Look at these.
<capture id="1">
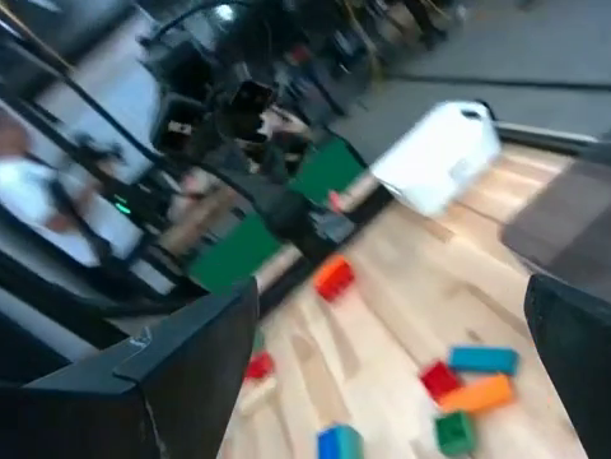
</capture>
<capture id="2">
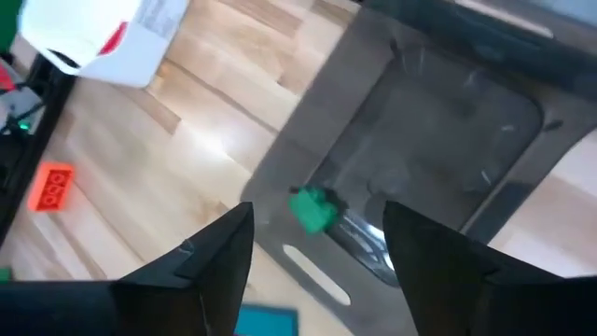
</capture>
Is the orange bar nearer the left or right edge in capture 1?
Right

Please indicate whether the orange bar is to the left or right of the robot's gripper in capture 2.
Left

